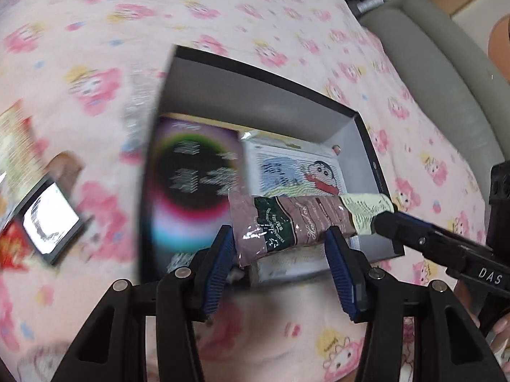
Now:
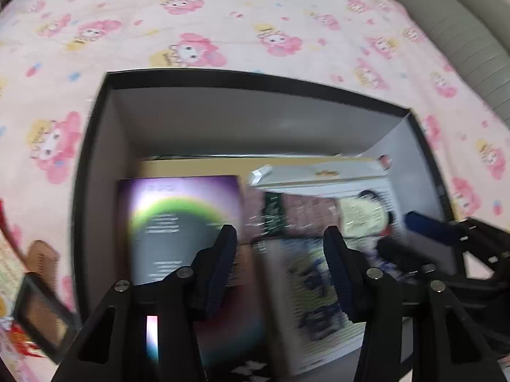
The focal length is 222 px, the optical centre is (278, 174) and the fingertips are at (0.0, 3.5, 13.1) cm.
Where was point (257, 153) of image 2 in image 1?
[244, 125]
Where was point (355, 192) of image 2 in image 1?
[312, 160]
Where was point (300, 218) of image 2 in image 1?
[274, 166]
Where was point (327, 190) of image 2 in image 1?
[293, 155]
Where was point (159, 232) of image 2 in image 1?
[183, 152]
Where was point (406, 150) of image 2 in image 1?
[352, 142]
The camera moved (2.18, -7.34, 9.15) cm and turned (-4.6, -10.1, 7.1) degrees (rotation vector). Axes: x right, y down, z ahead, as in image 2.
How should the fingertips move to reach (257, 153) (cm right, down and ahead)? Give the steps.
Match in image 1: (244, 125)
Lens distortion: small
Without the rotation = (244, 125) rotated by (4.6, 10.1, -7.1) degrees = (276, 109)
Disparity in y = 109 - 153 = -44 px
Pixels from centre = 109 - 174 = -65 px
Depth = (focal length · move down - pixels from centre · move ahead) / disparity = (222 · (-7.34) - (-65) · 9.15) / (-44) = (-1629.48 - (-594.75)) / (-44) = -1034.73 / (-44) = 23.5 cm
Right of the camera = (x - centre x) · depth / focal length = (257 - 278) · 23.5 / 222 = -2.2 cm
Down from the camera = (y - centre y) · depth / focal length = (153 - 174) · 23.5 / 222 = -2.2 cm
From the fingertips = (right, down, depth) - fingertips = (-2.2, -2.2, 23.5) - (0.0, 3.5, 13.1) = (-2.2, -5.7, 10.4) cm
Is that point where the fingertips would close? no
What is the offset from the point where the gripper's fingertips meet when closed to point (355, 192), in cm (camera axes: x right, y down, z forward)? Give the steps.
Match in image 1: (312, 160)
Lens distortion: small
Without the rotation = (312, 160) rotated by (4.6, 10.1, -7.1) degrees = (351, 134)
Disparity in y = 134 - 192 = -58 px
Pixels from centre = 134 - 174 = -40 px
Depth = (focal length · move down - pixels from centre · move ahead) / disparity = (222 · (-7.34) - (-40) · 9.15) / (-58) = (-1629.48 - (-366)) / (-58) = -1263.48 / (-58) = 21.8 cm
Right of the camera ≈ 7.8 cm
Down from the camera ≈ 1.8 cm
From the fingertips = (right, down, depth) - fingertips = (7.8, 1.8, 21.8) - (0.0, 3.5, 13.1) = (7.8, -1.7, 8.7) cm
Is that point where the fingertips would close? no
